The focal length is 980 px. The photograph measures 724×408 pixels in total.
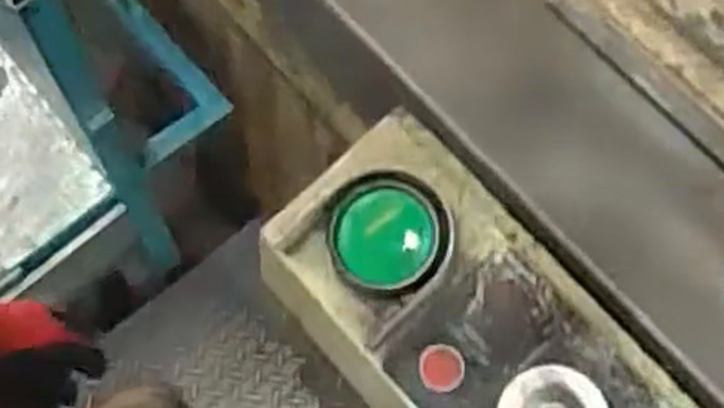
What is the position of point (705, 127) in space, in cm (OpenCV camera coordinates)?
(22.1, -5.0, 64.7)

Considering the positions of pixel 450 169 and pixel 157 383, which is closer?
pixel 450 169

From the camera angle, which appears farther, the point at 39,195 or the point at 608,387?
the point at 39,195

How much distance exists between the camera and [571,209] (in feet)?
2.251

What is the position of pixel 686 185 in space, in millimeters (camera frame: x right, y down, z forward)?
(212, -12, 658)

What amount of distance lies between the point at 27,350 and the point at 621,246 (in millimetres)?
406

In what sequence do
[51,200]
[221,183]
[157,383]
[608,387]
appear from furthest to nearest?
[221,183], [157,383], [51,200], [608,387]

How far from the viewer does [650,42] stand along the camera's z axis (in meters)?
0.653

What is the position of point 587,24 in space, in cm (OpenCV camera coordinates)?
(15.2, -12.1, 67.1)

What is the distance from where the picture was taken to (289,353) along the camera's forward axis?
52.34 inches

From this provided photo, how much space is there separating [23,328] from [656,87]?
449mm

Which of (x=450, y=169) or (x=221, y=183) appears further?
(x=221, y=183)

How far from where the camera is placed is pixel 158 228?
1.465m

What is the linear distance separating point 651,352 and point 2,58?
800 mm

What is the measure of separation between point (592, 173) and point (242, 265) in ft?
2.585

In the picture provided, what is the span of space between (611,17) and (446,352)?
0.810ft

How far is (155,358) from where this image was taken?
1.319 metres

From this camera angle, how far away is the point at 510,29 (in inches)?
27.60

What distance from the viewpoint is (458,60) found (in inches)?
27.97

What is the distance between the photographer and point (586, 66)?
67.8cm

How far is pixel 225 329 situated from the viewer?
1.339 meters

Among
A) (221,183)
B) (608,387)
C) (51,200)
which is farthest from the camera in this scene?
(221,183)

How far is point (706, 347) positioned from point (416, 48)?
0.933 feet
